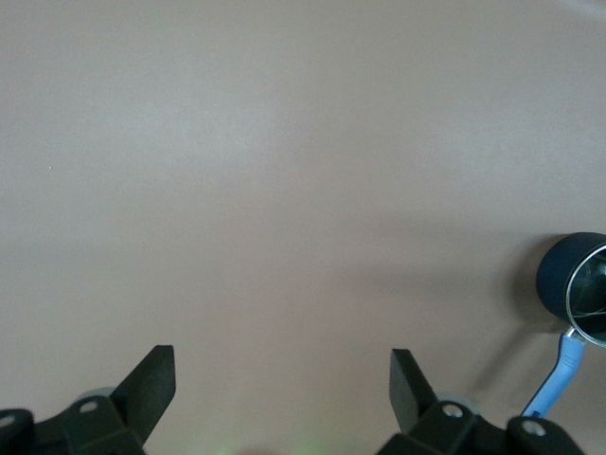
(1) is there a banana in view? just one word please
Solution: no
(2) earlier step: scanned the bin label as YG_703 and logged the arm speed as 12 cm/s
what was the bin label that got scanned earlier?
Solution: YG_703
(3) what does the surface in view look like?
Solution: plain, pale and slightly shiny
(4) Report the depth value at the pot at (568,281). I need it in mm.
Solution: ~547 millimetres
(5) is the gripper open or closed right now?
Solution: it's open
(6) Tell me how far into the scene the spot at pixel (454,358) sits, measured from the camera. I need it in mm.
Solution: ~658 millimetres
(7) How far into the scene is the spot at pixel (120,354), counting from the camera? I need it in mm.
Solution: ~668 millimetres
